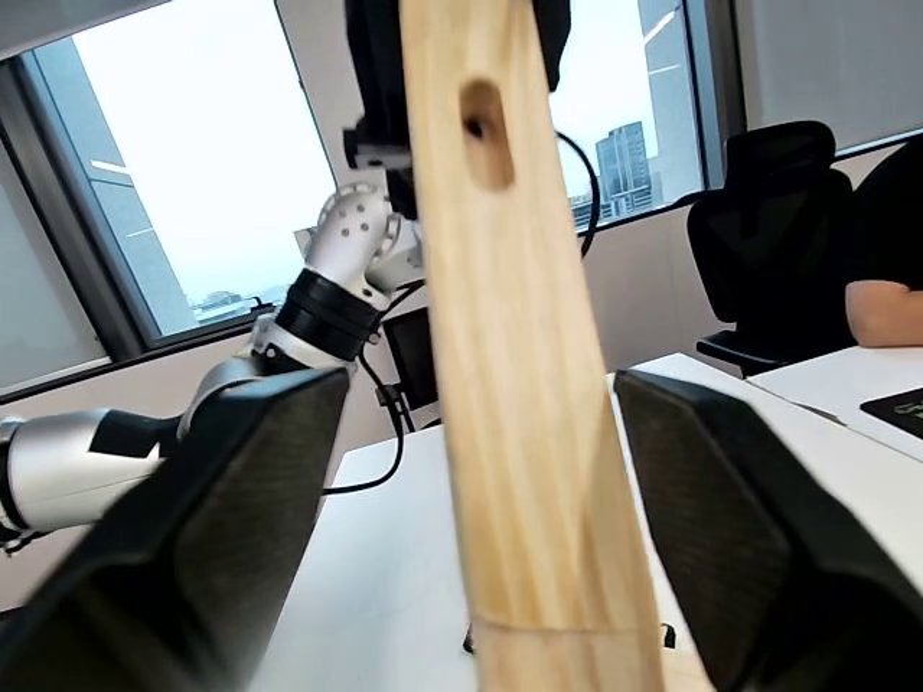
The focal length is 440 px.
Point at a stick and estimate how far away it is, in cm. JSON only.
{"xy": [553, 554], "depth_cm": 8.0}
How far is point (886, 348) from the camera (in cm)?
68.0
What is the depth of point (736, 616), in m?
0.062
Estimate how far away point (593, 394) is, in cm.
8.7
